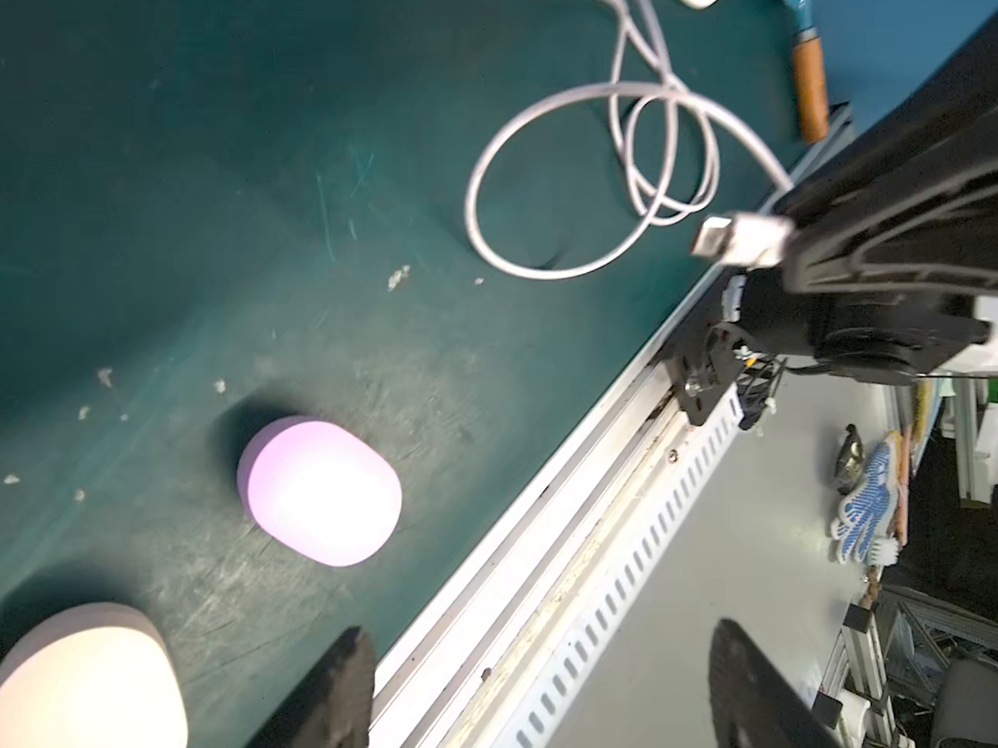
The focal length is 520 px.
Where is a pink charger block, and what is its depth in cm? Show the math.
Position in the image: (321, 492)
Edge pixels: (248, 445), (390, 534)
Apparent size = sqrt((390 - 248)**2 + (534 - 445)**2) = 168 px
Physical size ~ 6.0 cm
Depth = focal length * physical size / apparent size = 520 * 6.0 / 168 = 18.6 cm
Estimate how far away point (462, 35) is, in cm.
24.0
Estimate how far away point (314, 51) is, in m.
0.20
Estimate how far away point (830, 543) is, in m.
0.59
